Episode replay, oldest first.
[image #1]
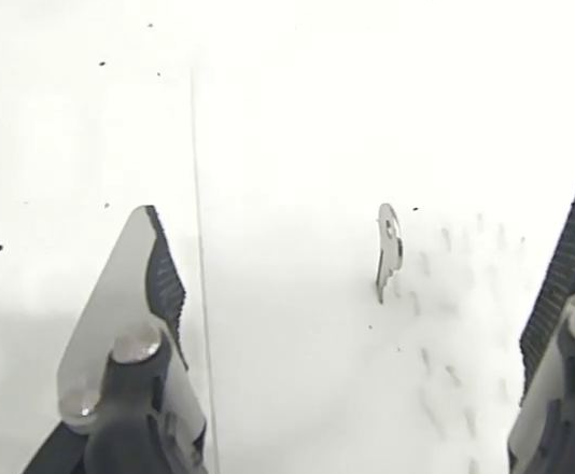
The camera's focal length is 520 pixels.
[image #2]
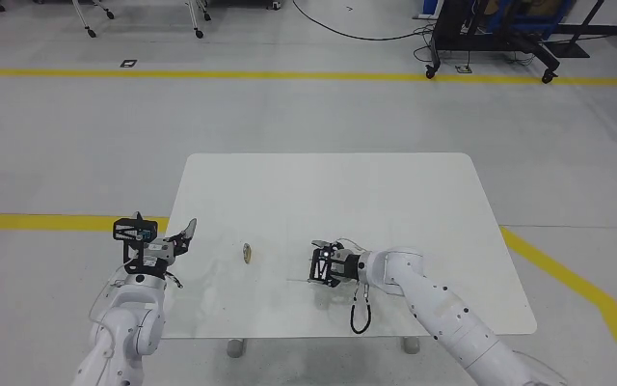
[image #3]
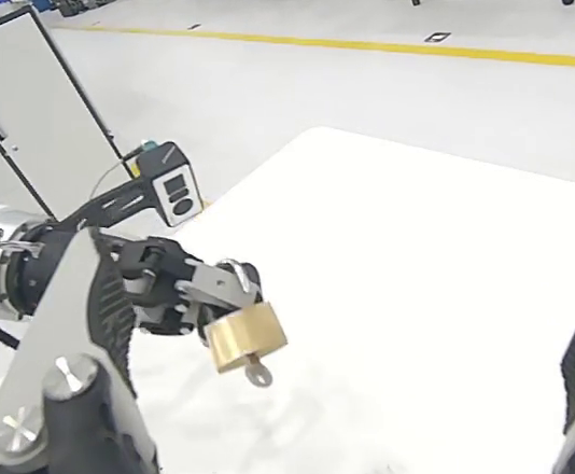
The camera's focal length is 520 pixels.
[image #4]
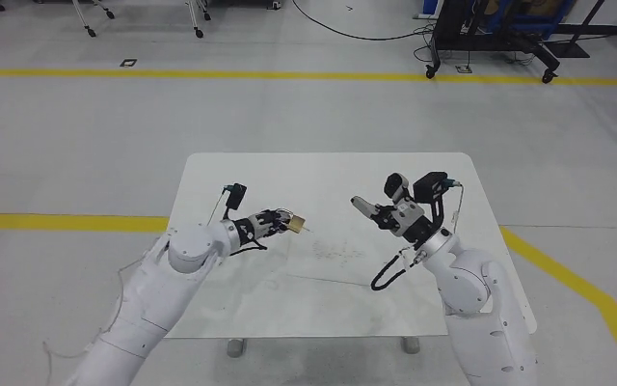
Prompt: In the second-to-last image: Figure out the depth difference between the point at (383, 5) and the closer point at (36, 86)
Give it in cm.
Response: 123.4 cm

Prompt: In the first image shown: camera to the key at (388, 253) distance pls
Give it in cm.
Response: 16.8 cm

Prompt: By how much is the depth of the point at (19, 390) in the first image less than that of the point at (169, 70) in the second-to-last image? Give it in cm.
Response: 403.9 cm

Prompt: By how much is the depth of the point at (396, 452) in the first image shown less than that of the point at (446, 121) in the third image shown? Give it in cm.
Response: 199.7 cm

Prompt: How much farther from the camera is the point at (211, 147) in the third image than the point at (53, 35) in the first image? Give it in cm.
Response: 263.8 cm

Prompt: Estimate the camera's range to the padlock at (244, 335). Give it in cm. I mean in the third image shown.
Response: 32.5 cm

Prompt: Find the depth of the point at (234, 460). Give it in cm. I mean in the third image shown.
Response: 43.9 cm

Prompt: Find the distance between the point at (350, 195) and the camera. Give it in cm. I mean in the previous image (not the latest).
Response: 64.3 cm

